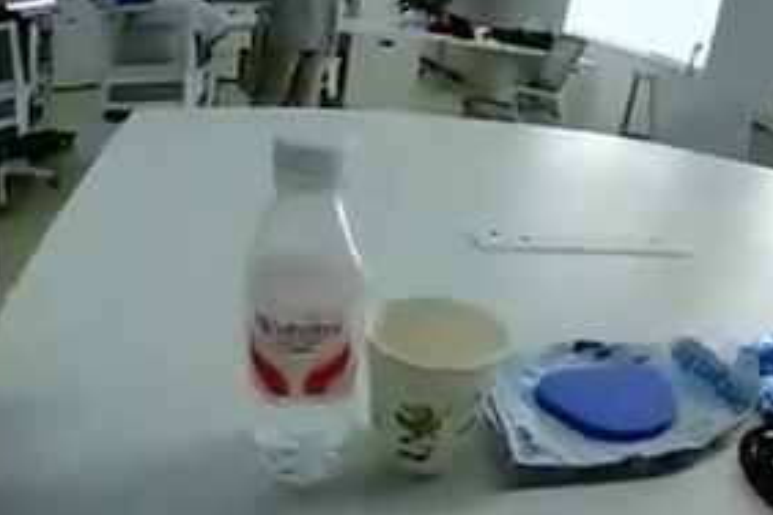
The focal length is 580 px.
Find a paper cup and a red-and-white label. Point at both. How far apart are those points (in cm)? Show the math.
Paper cup: pixel (426, 368), depth: about 26.7 cm
Red-and-white label: pixel (302, 357), depth: about 24.3 cm
Offset across the image: about 5.2 cm
Depth offset = 26.7 - 24.3 = 2.4 cm
Total distance = sqrt(offset across the image^2 + depth offset^2) = sqrt(5.2^2 + 2.4^2) = 5.7 cm
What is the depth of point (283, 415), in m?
0.26
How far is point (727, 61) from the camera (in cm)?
291.2
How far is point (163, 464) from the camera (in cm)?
28.2
